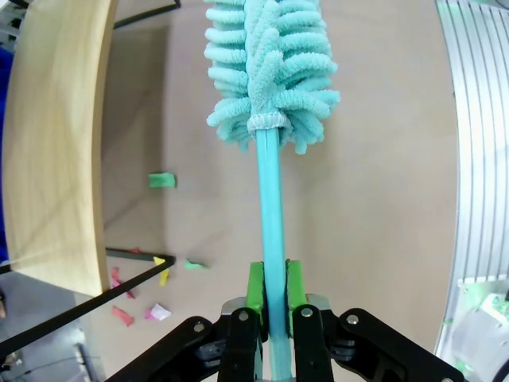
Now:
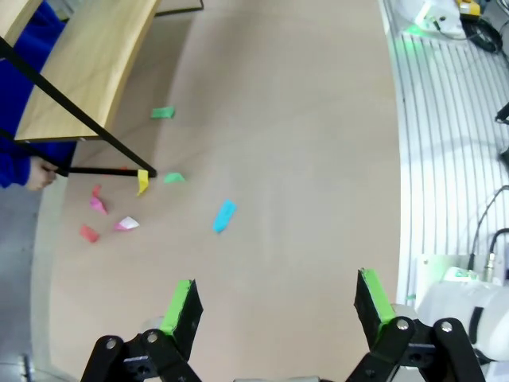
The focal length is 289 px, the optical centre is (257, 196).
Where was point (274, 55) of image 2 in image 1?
hidden
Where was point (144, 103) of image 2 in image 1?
[136, 165]
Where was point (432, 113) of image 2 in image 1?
[486, 110]
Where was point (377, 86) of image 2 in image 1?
[435, 117]
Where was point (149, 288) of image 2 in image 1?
hidden
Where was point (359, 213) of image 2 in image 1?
[406, 290]
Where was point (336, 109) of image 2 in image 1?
[383, 160]
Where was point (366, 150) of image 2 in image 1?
[419, 215]
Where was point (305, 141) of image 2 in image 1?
[346, 211]
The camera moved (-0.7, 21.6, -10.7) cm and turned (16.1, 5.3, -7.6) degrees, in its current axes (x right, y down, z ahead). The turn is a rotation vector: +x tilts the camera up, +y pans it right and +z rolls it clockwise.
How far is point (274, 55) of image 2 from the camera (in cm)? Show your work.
In image 1: hidden, so can't triangulate
Depth ~ 49.4 cm
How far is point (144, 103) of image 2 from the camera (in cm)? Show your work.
In image 1: (136, 165)
Lens distortion: too large to triangulate
Depth ~ 50.0 cm
